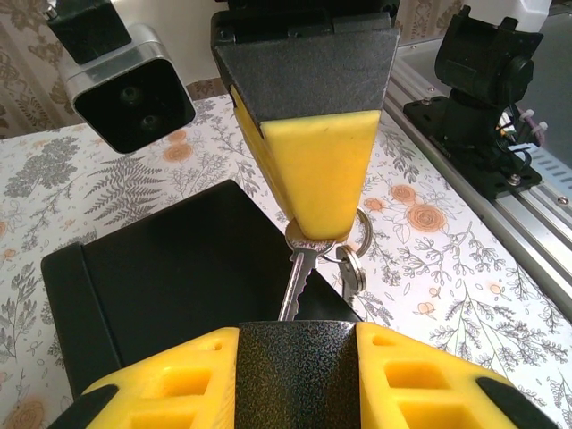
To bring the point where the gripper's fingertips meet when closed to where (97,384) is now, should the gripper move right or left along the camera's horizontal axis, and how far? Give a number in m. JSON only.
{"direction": "left", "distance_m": 0.038}

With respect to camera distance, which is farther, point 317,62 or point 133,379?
point 317,62

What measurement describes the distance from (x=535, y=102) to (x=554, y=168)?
144 millimetres

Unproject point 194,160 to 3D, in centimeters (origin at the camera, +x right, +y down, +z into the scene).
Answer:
(-12.7, -7.3, 46.5)

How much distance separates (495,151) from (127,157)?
475 mm

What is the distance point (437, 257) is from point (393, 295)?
63 millimetres

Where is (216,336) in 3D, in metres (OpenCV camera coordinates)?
(-0.017, 0.029, 0.083)

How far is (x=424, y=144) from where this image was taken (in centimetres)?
45.4

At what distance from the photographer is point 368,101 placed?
3.94 inches

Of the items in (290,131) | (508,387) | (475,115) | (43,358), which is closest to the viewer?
(508,387)

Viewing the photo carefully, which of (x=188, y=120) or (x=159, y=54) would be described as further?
(x=188, y=120)

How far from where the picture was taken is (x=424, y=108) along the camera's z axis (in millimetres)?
493

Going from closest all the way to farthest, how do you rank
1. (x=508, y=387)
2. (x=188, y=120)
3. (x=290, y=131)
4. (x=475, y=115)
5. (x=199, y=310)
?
1. (x=508, y=387)
2. (x=290, y=131)
3. (x=199, y=310)
4. (x=188, y=120)
5. (x=475, y=115)

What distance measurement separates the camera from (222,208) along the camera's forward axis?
159mm

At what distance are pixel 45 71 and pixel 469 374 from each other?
67.9 centimetres

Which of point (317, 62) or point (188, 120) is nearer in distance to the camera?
point (317, 62)

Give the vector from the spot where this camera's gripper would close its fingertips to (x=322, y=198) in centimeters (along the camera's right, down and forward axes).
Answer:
(0.8, -3.9, 1.1)

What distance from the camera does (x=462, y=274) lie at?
32.0 centimetres

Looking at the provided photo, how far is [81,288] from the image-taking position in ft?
0.41

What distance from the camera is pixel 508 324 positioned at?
28.6 cm

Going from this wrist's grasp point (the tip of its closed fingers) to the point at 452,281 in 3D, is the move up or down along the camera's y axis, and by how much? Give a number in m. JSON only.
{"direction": "down", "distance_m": 0.026}

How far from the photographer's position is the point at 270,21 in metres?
0.12

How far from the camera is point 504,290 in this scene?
0.31 meters

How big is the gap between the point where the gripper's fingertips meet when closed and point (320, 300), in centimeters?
3.3

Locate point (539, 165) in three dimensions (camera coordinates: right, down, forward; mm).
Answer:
(298, -59, 410)

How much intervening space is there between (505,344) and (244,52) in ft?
0.96

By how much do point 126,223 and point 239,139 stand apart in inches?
7.46
